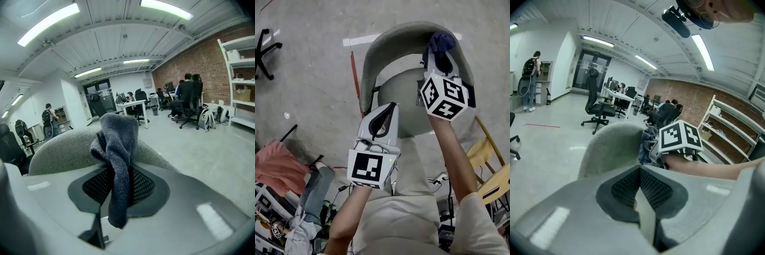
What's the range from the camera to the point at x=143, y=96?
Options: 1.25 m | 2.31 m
2.31 m

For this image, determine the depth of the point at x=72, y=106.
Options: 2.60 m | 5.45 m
2.60 m

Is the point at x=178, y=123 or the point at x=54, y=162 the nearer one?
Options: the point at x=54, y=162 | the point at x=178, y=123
the point at x=54, y=162

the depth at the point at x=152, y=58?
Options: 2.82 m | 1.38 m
2.82 m

